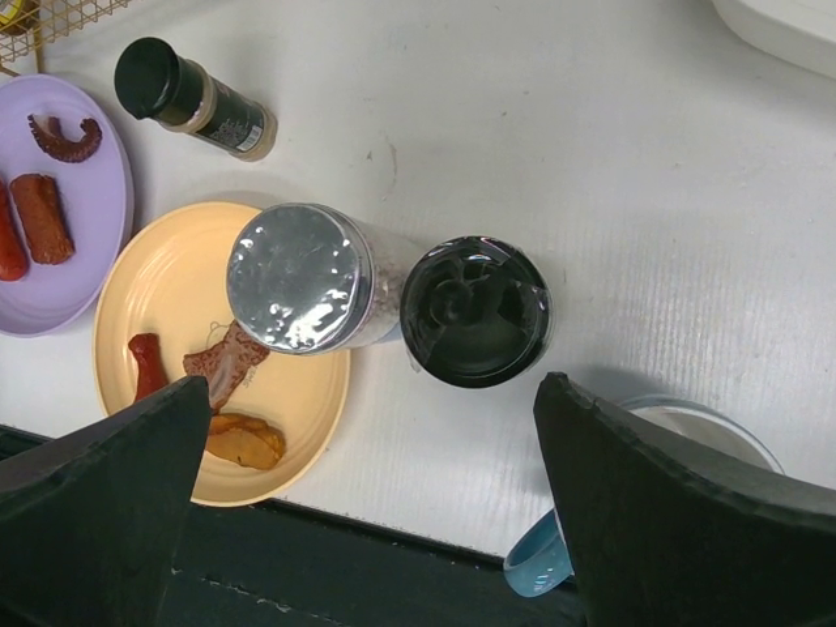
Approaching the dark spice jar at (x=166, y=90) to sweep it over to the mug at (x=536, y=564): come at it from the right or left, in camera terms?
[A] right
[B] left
[B]
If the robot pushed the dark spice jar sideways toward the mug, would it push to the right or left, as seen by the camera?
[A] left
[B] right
[B]
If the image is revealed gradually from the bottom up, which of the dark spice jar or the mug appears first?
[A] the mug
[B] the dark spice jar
[A]
